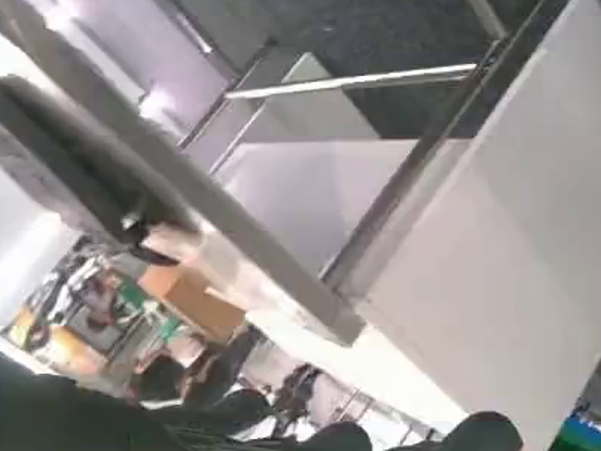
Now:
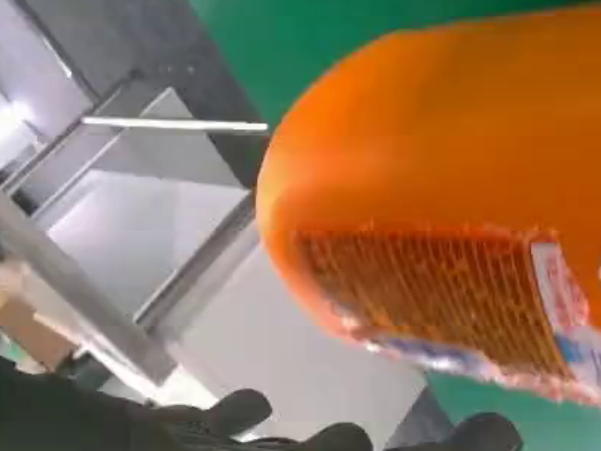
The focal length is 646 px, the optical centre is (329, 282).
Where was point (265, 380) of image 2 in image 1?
[452, 336]
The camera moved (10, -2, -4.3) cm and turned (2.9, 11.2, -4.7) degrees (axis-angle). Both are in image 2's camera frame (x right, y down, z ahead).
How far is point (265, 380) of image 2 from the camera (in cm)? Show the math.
In image 1: (452, 336)
Lens distortion: small
Without the rotation = (452, 336) rotated by (-2.9, -11.2, 4.7) degrees = (319, 373)
Parallax in x = 319 - 265 = 54 px
Pixels from centre = 319 - 329 = -10 px
Depth = (focal length × move right - pixels from centre × move ahead) / parallax = (646 × 10 - (-10) × (-4.3)) / 54 = (6460 - 43) / 54 = 6417 / 54 = 118.8 cm
